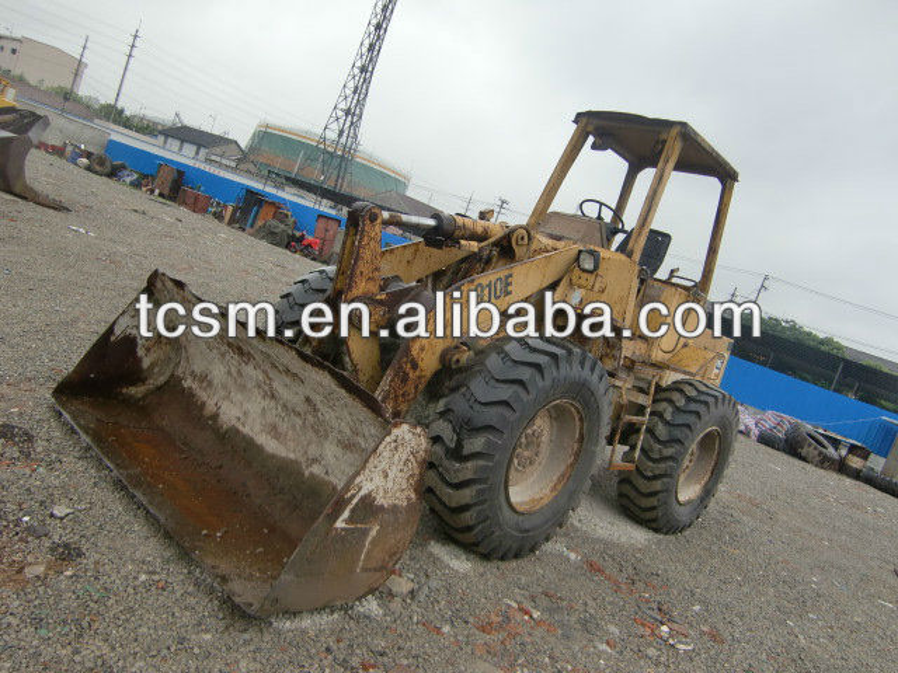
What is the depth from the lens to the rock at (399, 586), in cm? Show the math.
Edge pixels: (387, 580), (411, 593)
Actual span across the view ≈ 12.5 cm
Apparent span = √((411 − 387)² + (593 − 580)²) = 27 px
Focal length ≈ 610 px
Distance = focal length × actual span / apparent span = 610 × 12.5 / 27 = 282.4 cm
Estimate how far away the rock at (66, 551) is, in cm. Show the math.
Edge pixels: (50, 550), (83, 553)
Actual span across the view ≈ 12.8 cm
Apparent span = √((83 − 50)² + (553 − 550)²) = 33 px
Distance = focal length × actual span / apparent span = 610 × 12.8 / 33 = 236.6 cm
